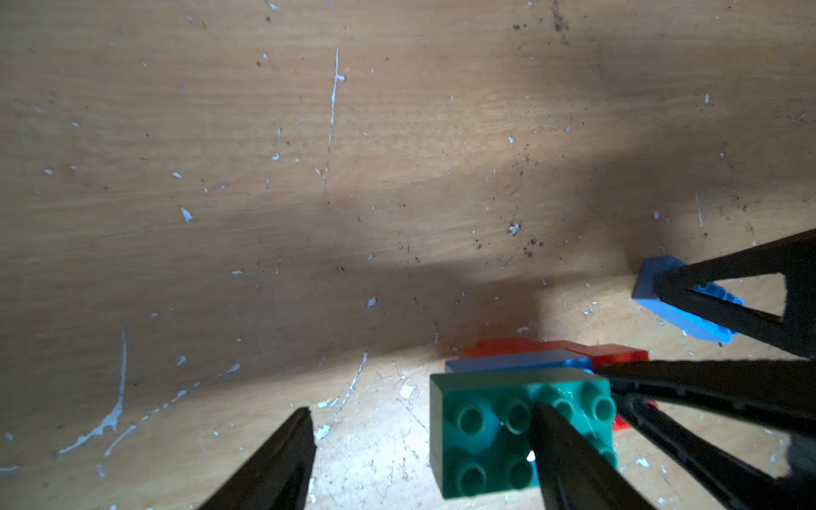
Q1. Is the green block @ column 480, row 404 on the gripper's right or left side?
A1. right

